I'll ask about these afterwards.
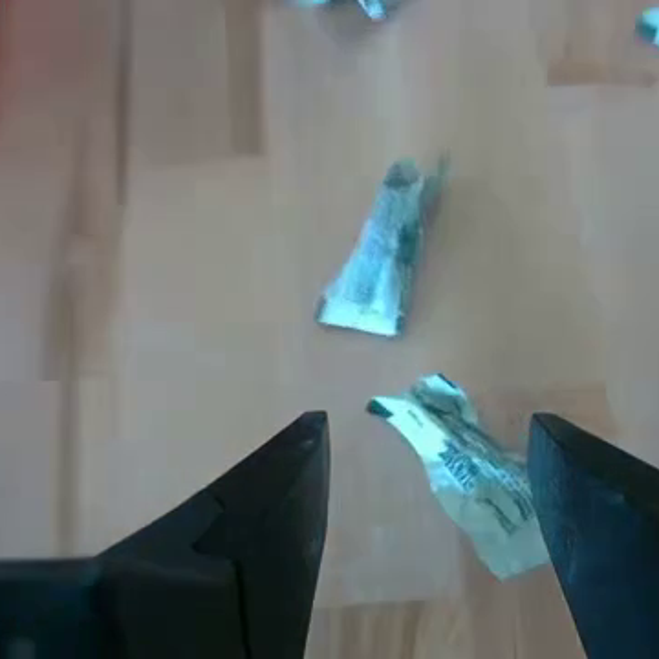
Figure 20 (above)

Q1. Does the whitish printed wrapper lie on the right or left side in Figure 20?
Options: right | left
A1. right

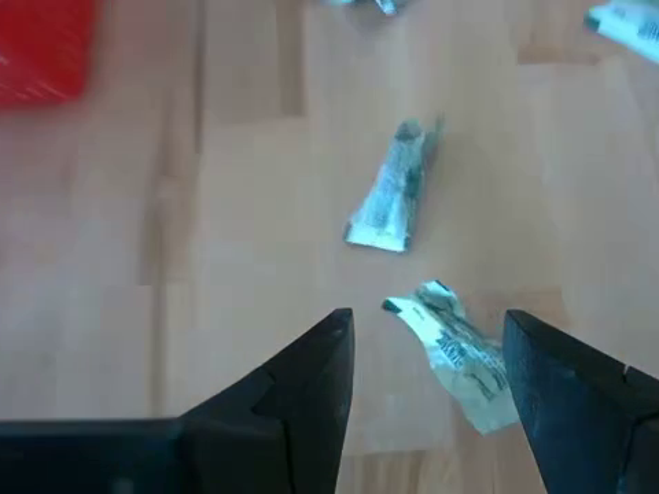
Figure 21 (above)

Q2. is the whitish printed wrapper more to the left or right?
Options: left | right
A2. right

